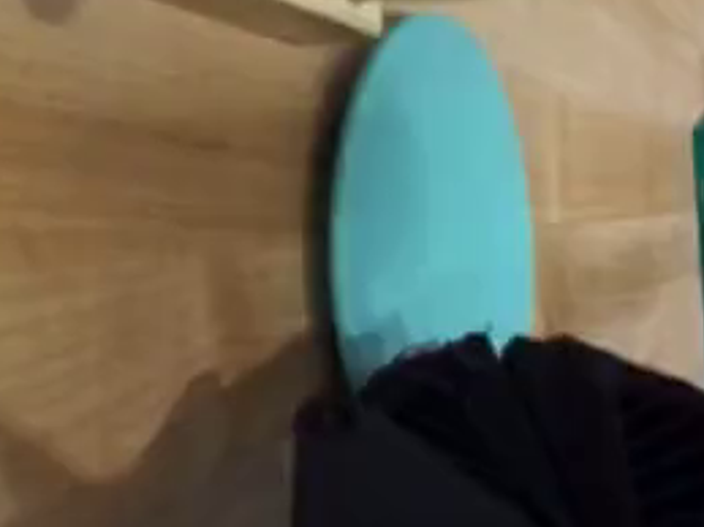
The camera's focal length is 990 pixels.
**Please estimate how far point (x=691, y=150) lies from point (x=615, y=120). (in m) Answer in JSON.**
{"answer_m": 0.160}

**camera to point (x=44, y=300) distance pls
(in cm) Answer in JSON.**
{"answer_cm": 13.6}

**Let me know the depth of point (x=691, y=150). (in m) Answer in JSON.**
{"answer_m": 0.557}

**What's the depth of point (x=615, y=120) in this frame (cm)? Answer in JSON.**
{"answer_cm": 41.7}

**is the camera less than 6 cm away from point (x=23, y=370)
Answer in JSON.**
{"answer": false}

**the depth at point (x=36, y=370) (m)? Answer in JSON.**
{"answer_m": 0.134}

